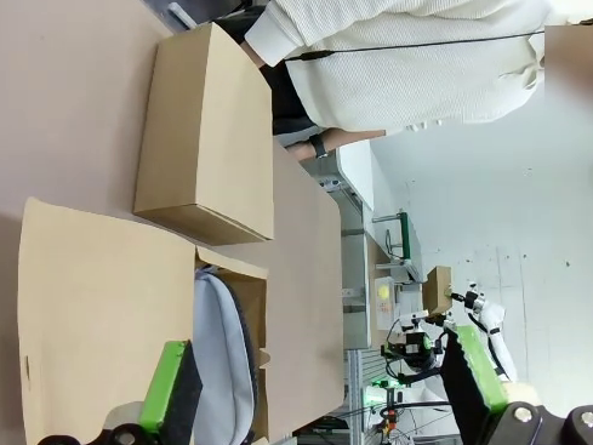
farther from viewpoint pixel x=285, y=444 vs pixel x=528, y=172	pixel x=528, y=172
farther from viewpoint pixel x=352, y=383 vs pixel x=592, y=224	pixel x=592, y=224
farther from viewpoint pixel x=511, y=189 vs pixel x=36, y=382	pixel x=511, y=189
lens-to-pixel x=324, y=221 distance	1.16 m
